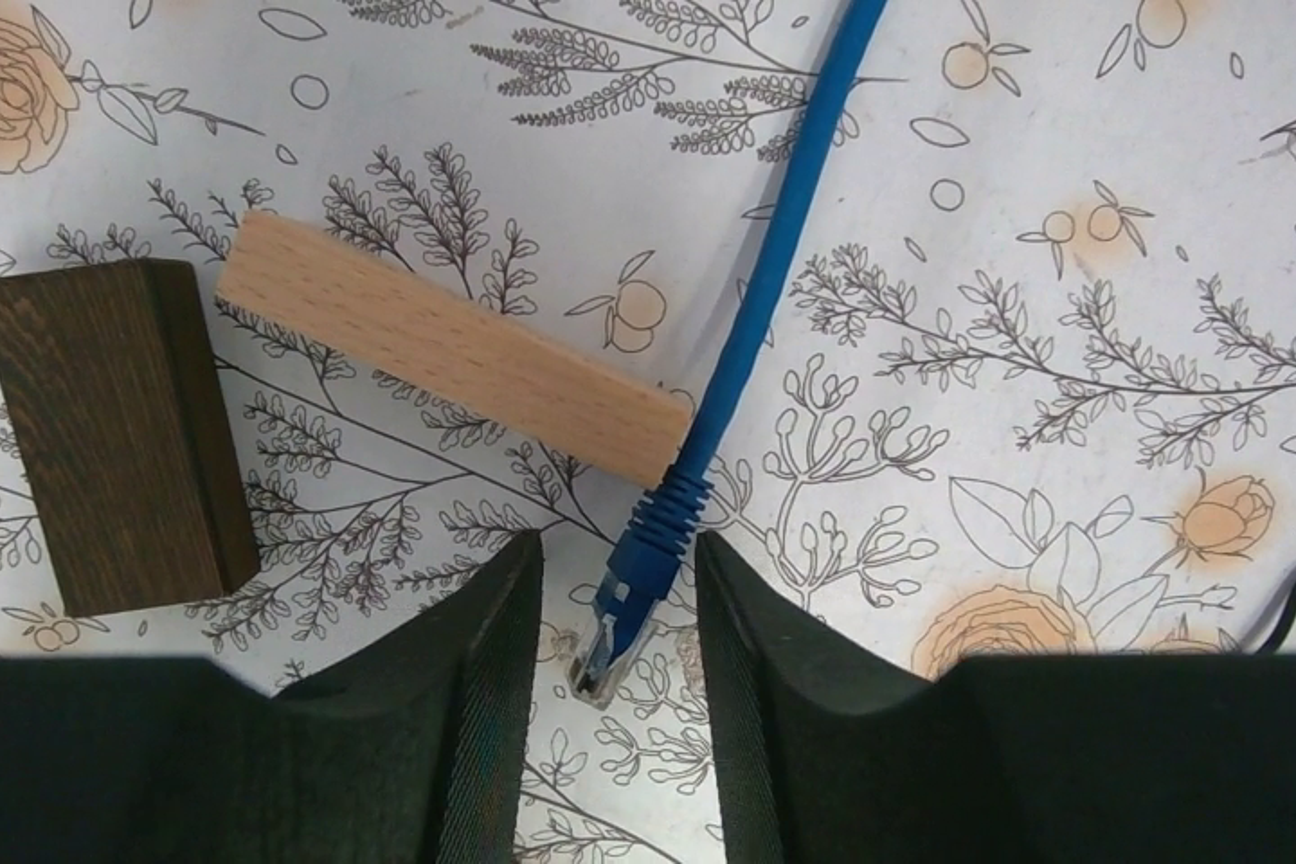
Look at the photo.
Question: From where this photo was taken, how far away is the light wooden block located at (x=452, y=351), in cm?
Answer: The camera is 12.0 cm from the light wooden block located at (x=452, y=351).

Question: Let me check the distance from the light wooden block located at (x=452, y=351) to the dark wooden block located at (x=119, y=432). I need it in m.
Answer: ~0.062 m

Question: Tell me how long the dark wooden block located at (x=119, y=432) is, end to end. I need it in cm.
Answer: Roughly 5.9 cm.

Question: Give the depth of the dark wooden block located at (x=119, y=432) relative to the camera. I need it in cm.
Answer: 13.1 cm, roughly.

